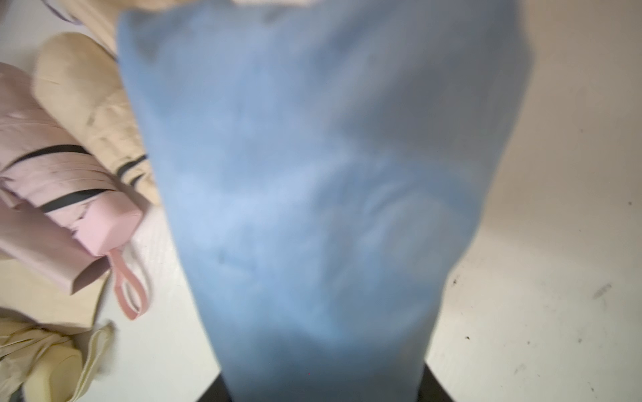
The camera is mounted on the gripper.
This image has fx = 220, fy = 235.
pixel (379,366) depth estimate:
6.6 centimeters
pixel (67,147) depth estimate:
17.7 centimeters
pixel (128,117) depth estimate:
16.0 centimeters
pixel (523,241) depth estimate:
16.2 centimeters
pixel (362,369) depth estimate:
6.8 centimeters
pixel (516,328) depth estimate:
16.9 centimeters
